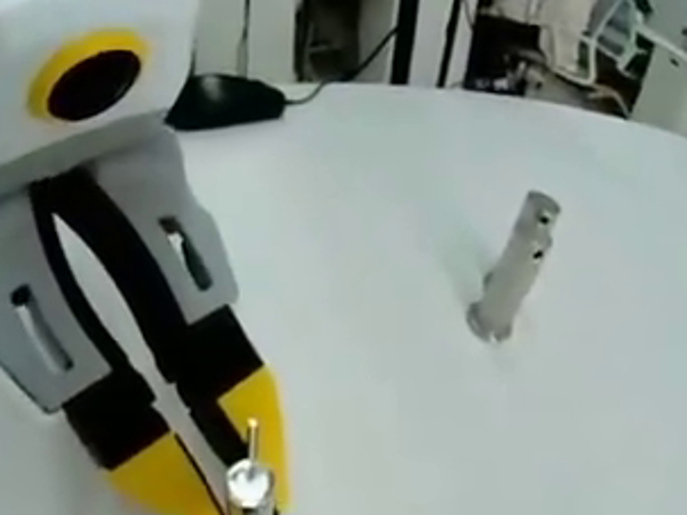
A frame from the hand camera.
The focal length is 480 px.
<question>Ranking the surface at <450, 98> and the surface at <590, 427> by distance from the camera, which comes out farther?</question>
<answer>surface at <450, 98></answer>
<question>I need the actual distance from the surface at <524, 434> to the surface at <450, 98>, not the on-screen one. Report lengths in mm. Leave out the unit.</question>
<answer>386</answer>
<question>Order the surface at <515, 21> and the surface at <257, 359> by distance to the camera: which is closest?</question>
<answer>surface at <257, 359></answer>
